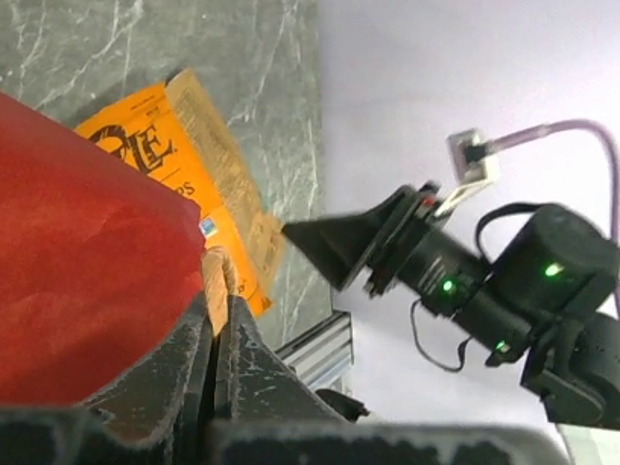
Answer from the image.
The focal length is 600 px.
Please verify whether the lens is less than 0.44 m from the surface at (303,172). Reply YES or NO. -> NO
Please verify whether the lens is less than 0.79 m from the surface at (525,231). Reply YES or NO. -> YES
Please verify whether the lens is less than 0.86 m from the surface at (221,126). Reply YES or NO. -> YES
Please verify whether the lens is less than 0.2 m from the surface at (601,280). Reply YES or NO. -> NO
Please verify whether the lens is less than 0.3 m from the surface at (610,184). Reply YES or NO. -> NO
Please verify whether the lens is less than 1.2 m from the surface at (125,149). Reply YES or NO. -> YES
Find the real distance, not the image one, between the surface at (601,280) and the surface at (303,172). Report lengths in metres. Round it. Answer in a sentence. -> The distance from the surface at (601,280) to the surface at (303,172) is 0.50 m.
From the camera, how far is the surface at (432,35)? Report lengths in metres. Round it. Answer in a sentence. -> From where the picture was taken, the surface at (432,35) is about 0.85 m away.
